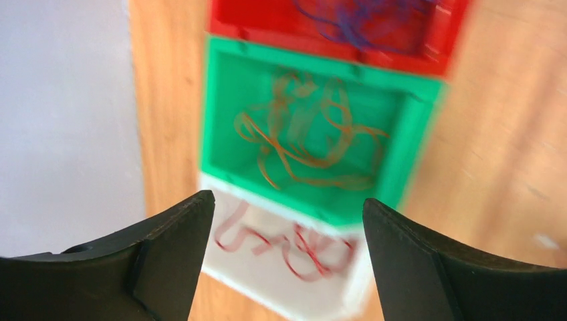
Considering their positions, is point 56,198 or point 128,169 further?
point 128,169

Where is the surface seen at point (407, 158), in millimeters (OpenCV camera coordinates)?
(93, -4, 226)

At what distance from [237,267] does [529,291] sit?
0.976 feet

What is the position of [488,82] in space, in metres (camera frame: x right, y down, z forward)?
(0.155, -0.063, 0.221)

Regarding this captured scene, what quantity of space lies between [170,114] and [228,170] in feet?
0.548

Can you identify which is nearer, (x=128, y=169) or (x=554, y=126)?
(x=554, y=126)

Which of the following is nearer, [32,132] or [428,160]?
[428,160]

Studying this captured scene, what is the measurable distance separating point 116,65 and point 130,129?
3.40 inches

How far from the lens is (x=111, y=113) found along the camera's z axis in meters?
0.372

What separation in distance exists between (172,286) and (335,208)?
6.14 inches

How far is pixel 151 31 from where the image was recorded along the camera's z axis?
34.6 centimetres

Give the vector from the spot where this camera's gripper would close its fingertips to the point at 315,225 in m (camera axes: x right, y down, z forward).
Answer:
(0.023, 0.032, 0.085)

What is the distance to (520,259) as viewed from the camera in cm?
24.9

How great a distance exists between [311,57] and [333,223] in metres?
0.124

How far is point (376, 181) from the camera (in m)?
0.257

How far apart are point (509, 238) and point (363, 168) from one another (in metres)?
0.137

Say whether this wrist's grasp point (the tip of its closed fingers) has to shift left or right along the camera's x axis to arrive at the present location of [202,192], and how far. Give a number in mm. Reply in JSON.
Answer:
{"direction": "left", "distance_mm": 41}

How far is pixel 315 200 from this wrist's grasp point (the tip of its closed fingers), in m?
0.096

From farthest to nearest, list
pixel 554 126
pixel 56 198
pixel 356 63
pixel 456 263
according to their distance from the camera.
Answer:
pixel 56 198
pixel 554 126
pixel 356 63
pixel 456 263

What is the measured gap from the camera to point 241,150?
27.9cm

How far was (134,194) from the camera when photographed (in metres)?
0.436

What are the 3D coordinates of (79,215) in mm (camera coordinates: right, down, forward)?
(-269, 66, 367)

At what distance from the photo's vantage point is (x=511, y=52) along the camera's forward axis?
0.210 metres

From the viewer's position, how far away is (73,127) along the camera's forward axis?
1.098 feet

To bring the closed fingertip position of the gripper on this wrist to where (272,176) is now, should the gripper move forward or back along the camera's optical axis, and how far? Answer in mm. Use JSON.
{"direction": "forward", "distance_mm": 115}

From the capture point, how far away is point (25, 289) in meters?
0.048

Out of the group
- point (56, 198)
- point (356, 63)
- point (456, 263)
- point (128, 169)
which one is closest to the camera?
point (456, 263)
